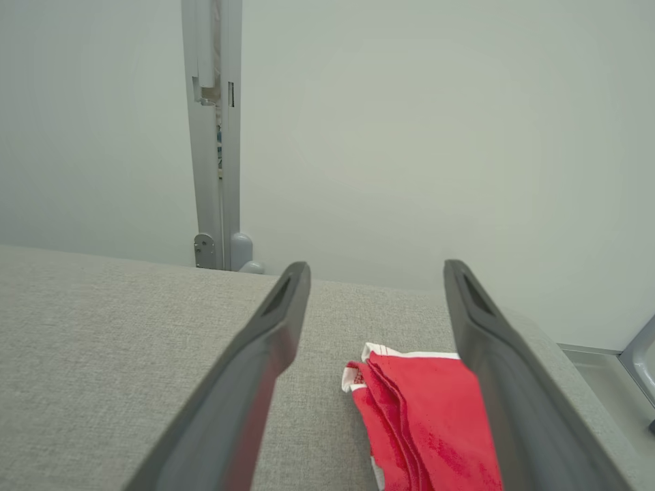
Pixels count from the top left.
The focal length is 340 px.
Q: What's the straight distance from the surface at [346, 231] over to the surface at [604, 28]?
[A] 38.2 cm
[B] 68.5 cm
A: [A] 38.2 cm
Q: Work out whether the surface at [27, 263] or the surface at [346, 231] is the more distant one.
[A] the surface at [346, 231]
[B] the surface at [27, 263]
A: [A] the surface at [346, 231]
Q: Need depth of the surface at [351, 332] from the camera.
[A] 52.1 cm
[B] 17.5 cm
[C] 10.1 cm
[D] 30.2 cm
A: [D] 30.2 cm
